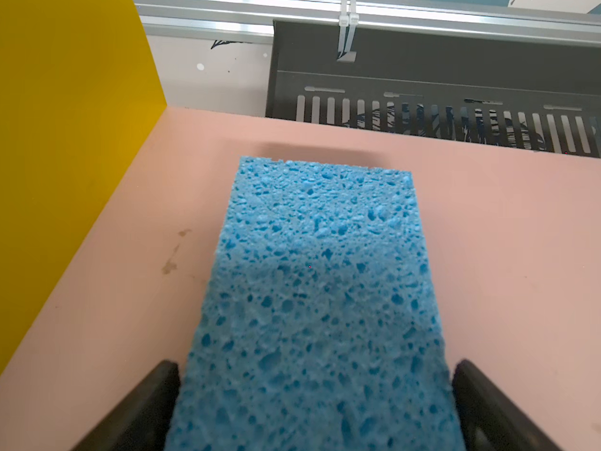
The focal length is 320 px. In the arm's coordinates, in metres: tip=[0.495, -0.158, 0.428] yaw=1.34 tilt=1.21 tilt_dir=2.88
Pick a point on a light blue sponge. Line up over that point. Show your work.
Light blue sponge: pixel (317, 288)
Going straight down, the gripper lands at: (313, 373)
Gap right in the picture ≈ 0.000 m
Gap up in the picture ≈ 0.021 m
Picture right, in the arm's axes = (cos(yaw), sin(yaw)) = (cos(1.34), sin(1.34)) = (0.229, 0.973)
Picture up, in the arm's axes = (-sin(yaw), cos(yaw)) = (-0.973, 0.229)
Move = gap right · picture right + gap up · picture up = 0.000 · (0.229, 0.973) + 0.021 · (-0.973, 0.229) = (-0.020, 0.005) m
Target = tip + move = (0.495, -0.158) + (-0.020, 0.005) = (0.475, -0.153) m
Length of the move = √((-0.020)² + 0.005²) = 0.021 m
Lined up to begin with (within 0.02 m)? 0.021 ≥ 0.02, so no
